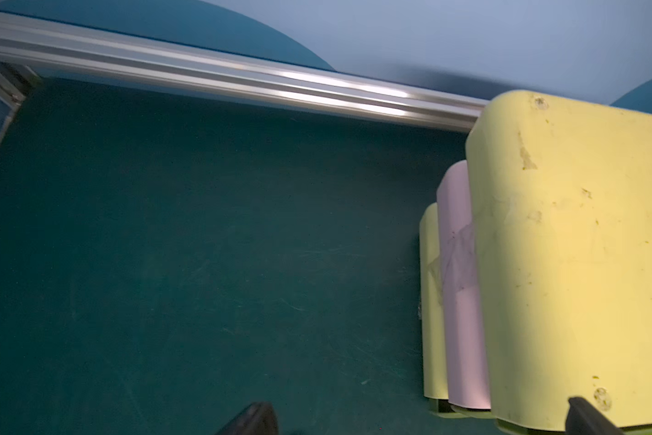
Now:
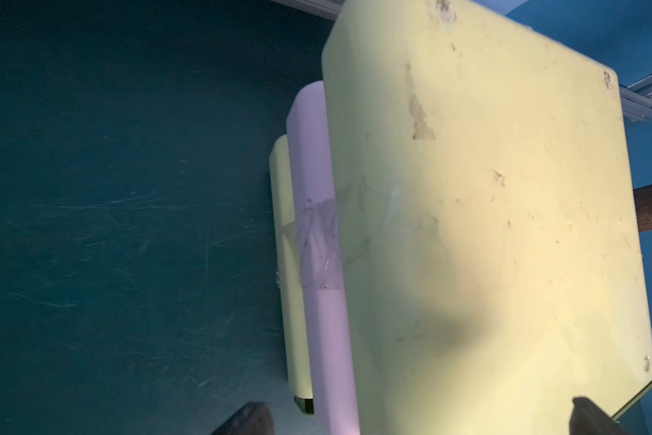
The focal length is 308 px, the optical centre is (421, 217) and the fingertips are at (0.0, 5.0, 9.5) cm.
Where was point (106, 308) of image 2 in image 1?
[319, 315]
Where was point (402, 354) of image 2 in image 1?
[519, 296]
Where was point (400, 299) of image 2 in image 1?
[516, 261]
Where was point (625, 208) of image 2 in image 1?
out of view
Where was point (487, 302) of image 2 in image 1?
[581, 268]
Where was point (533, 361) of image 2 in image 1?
[628, 321]
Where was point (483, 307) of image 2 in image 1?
[578, 271]
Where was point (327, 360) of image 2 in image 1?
[462, 341]
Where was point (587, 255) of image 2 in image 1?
out of view
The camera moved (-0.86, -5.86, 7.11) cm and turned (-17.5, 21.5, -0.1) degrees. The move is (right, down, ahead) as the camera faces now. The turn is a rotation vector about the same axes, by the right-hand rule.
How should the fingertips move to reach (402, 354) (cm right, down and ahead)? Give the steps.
Match in image 1: (519, 296)
Lens distortion: small
Corrected for the turn = (519, 296) rotated by (17.5, -21.5, 0.1) degrees = (398, 198)
Shift in y = 198 − 354 = -156 px
Pixels from centre = 198 − 217 = -19 px
Depth = (focal length × move down − pixels from centre × move ahead) ÷ shift = (308 × (-5.86) − (-19) × 7.11) ÷ (-156) = (-1804.88 − (-135.09)) ÷ (-156) = -1669.79 ÷ (-156) = 10.7 cm
Right of the camera ≈ -0.7 cm
Down from the camera ≈ 4.4 cm
Offset = (right, down, depth) − fingertips = (-0.7, 4.4, 10.7) − (0.0, 5.0, 9.5) = (-0.7, -0.6, 1.2) cm
Between the fingers? maybe
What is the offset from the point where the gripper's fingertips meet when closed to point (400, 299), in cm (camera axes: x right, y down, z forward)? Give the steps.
Match in image 1: (516, 261)
Lens distortion: small
Corrected for the turn = (516, 261) rotated by (17.5, -21.5, 0.1) degrees = (397, 165)
Shift in y = 165 − 299 = -134 px
Pixels from centre = 165 − 217 = -52 px
Depth = (focal length × move down − pixels from centre × move ahead) ÷ shift = (308 × (-5.86) − (-52) × 7.11) ÷ (-134) = (-1804.88 − (-369.72)) ÷ (-134) = -1435.16 ÷ (-134) = 10.7 cm
Right of the camera ≈ -0.7 cm
Down from the camera ≈ 2.7 cm
Offset = (right, down, depth) − fingertips = (-0.7, 2.7, 10.7) − (0.0, 5.0, 9.5) = (-0.7, -2.3, 1.2) cm
Between the fingers? no
